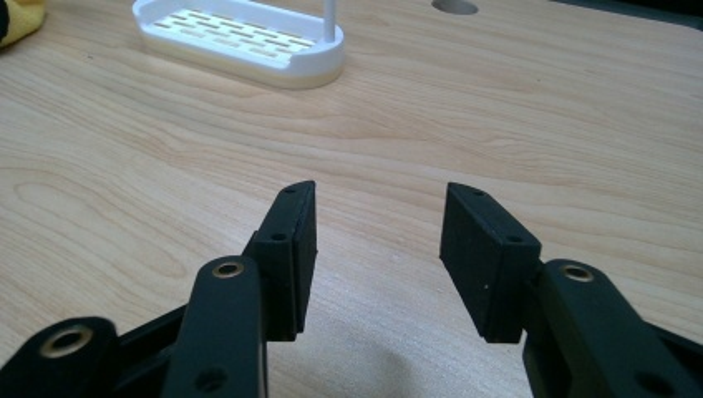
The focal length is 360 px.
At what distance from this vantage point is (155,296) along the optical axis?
136 mm

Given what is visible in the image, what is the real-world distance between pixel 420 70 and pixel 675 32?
296 millimetres

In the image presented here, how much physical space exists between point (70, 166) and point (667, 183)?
0.319m

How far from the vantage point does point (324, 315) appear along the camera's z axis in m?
0.134

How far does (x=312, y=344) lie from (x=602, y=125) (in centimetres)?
23.2

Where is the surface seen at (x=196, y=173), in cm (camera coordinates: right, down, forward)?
(-7.9, -1.3, 18.3)

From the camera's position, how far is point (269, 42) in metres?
0.266

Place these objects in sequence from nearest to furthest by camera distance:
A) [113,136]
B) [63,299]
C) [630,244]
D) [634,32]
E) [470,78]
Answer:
[63,299] < [630,244] < [113,136] < [470,78] < [634,32]

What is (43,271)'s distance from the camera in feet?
0.462

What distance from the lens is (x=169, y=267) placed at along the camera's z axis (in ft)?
0.474

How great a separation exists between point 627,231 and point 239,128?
0.688 ft

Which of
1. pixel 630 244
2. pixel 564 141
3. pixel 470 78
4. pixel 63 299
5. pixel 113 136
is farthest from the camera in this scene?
pixel 470 78

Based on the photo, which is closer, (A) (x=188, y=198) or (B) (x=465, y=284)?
(B) (x=465, y=284)

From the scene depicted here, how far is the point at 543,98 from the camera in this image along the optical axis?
25.5cm

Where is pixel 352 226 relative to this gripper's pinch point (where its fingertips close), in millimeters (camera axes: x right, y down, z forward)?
(-8, 6, 52)

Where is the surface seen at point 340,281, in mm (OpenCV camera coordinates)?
(-4, 33, 145)

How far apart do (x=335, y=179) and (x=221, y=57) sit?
0.136 meters

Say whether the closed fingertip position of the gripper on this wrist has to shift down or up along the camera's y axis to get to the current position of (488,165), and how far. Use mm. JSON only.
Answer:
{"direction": "up", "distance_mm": 25}

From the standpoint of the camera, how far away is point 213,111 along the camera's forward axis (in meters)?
0.220

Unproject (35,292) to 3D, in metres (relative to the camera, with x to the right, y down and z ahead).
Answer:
(-0.118, 0.035, 0.134)

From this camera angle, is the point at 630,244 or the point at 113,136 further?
the point at 113,136

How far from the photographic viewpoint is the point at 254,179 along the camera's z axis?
0.596 feet

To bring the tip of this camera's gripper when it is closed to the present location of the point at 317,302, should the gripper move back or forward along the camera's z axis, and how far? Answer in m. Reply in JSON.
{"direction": "forward", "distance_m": 0.025}

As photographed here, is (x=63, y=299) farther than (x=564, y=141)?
No

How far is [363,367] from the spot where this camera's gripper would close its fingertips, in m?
0.052

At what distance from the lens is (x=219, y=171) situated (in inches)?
7.27

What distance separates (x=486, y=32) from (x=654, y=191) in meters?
0.211
